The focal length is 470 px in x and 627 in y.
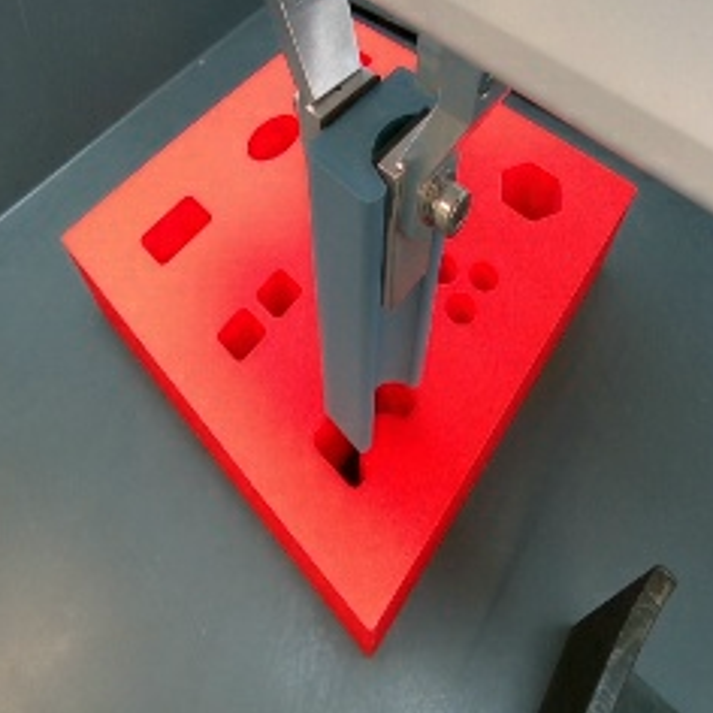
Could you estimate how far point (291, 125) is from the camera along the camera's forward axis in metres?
0.298

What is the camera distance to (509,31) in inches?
2.72

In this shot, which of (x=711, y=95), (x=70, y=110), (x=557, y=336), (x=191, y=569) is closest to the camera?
(x=711, y=95)

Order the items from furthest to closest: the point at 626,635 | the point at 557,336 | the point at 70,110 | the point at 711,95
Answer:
the point at 70,110 > the point at 557,336 > the point at 626,635 > the point at 711,95

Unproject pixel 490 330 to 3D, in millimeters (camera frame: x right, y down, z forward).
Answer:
(63, -9, 223)

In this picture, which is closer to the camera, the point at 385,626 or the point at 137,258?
the point at 385,626

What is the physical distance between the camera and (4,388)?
27.2 cm

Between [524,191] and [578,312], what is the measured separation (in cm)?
6.4

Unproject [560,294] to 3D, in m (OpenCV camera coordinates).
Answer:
(0.099, -0.023, 0.231)

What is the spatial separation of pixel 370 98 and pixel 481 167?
0.524 ft

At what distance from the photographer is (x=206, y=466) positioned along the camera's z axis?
0.818ft

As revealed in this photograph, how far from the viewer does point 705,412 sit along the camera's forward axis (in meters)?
0.258

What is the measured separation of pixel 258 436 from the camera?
202 millimetres

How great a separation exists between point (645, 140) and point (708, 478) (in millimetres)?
238

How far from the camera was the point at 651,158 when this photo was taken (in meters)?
0.064

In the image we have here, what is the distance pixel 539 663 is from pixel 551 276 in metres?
0.135

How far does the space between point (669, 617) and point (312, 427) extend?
0.174 m

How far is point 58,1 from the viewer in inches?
12.55

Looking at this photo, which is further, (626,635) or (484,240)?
(484,240)

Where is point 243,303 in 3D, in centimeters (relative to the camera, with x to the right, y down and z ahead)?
(-5.6, -2.0, 23.2)

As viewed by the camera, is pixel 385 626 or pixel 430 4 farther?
pixel 385 626

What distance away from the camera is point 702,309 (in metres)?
0.287
